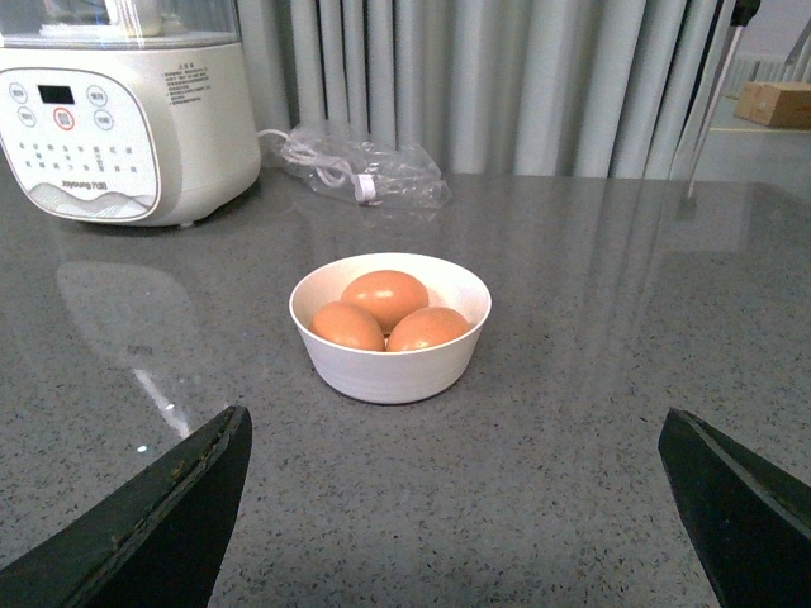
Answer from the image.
Query: camera to the egg at (432, 326) distance pls
(A) 11.0 in
(B) 34.9 in
(C) 62.1 in
(D) 19.6 in
Result: A
Query: Does the direction the gripper faces take it within 2 in of the egg at (432, 326)?
(A) Yes
(B) No
Result: B
